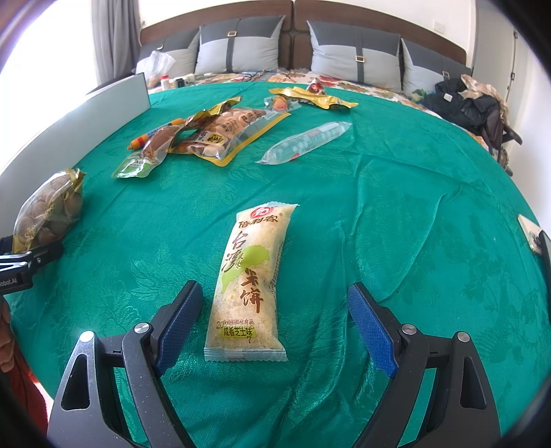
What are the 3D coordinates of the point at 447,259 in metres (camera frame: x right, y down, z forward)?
(0.139, 0.025, 0.125)

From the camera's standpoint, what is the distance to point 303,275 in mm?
123

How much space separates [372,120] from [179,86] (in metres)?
1.03

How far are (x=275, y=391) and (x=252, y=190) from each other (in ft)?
0.48

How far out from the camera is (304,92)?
13.52 inches

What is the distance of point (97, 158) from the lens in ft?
0.81

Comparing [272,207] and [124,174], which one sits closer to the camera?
[272,207]

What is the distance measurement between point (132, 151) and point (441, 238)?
38.2cm

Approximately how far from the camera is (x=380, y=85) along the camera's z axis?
0.90m

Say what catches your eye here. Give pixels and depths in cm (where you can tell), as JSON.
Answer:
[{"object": "clear tube packet", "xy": [307, 141]}, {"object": "long yellow rice-cracker packet", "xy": [250, 279], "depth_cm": 10.0}]

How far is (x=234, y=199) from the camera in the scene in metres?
0.17

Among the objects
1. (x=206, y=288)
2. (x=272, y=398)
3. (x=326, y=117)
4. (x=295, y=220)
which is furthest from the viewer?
(x=326, y=117)

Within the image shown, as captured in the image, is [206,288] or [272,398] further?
[206,288]

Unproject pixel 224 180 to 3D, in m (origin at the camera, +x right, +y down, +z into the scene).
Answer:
(-0.044, -0.042, 0.184)

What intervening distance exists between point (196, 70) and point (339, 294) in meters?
1.53

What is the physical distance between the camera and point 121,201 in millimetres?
171

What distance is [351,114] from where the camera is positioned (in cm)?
30.8

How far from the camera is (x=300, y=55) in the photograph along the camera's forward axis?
101.1cm
